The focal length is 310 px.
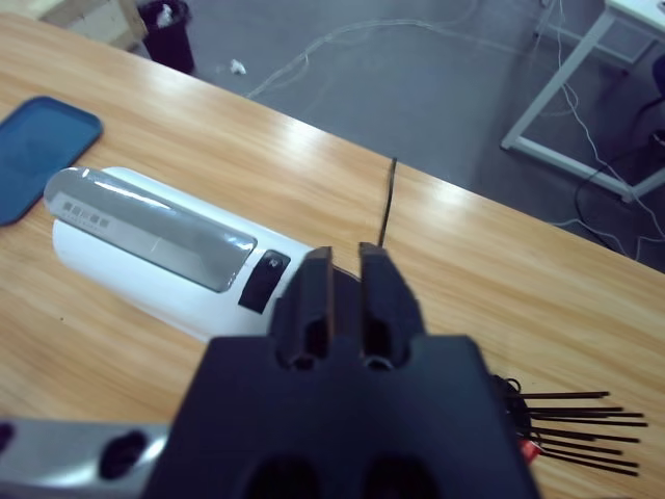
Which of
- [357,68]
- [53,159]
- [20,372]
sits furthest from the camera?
[357,68]

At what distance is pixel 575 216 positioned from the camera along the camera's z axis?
5.004 feet

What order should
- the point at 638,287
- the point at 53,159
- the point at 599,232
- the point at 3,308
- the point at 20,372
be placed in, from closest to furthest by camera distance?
the point at 20,372 < the point at 3,308 < the point at 53,159 < the point at 638,287 < the point at 599,232

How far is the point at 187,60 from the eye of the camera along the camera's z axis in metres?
1.55

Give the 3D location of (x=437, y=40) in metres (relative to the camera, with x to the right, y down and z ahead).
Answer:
(0.613, -1.421, 1.943)

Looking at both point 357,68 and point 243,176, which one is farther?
point 357,68

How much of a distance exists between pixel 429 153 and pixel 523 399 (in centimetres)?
138.5

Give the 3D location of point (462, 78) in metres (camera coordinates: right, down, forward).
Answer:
(0.722, -1.102, 1.824)

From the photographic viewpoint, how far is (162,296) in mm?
235

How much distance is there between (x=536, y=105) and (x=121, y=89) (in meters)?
1.58

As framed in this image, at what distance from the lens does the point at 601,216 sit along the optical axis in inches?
60.93

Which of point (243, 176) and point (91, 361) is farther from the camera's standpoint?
point (243, 176)

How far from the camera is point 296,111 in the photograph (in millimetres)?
1574

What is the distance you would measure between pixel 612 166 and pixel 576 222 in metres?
0.55

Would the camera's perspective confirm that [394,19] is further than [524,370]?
Yes

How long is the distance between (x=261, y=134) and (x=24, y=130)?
0.40 metres

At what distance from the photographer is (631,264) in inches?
21.39

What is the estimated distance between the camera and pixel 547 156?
1603 mm

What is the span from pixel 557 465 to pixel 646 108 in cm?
268.4

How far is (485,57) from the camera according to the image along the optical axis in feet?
6.33

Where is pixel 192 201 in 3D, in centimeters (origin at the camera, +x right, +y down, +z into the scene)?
(-12.5, -5.3, 26.0)

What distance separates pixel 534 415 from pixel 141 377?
1.694 ft

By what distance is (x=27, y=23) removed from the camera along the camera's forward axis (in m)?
0.61
